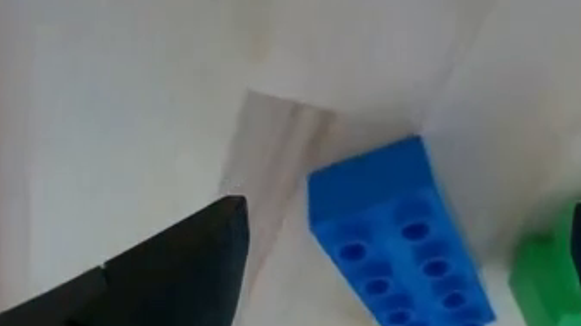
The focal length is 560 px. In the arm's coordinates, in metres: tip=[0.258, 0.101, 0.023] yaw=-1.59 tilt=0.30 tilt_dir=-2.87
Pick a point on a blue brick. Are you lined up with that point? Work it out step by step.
Blue brick: at (399, 244)
Spot straight below the gripper: (390, 110)
Offset right in the picture ≈ 0.000 m
Offset up in the picture ≈ -0.026 m
Picture right, in the arm's axes = (cos(yaw), sin(yaw)) = (cos(-1.59), sin(-1.59)) = (-0.019, -1.000)
Picture up, in the arm's axes = (-sin(yaw), cos(yaw)) = (1.000, -0.019)
Move = offset right · picture right + offset up · picture up = 0.000 · (-0.019, -1.000) + (-0.026) · (1.000, -0.019) = (-0.026, 0.000) m
Target = tip + move = (0.258, 0.101) + (-0.026, 0.000) = (0.232, 0.101) m
Length of the move = √((-0.026)² + 0.000²) = 0.026 m
Lined up (within 0.02 m)? 0.026 ≥ 0.02, so no
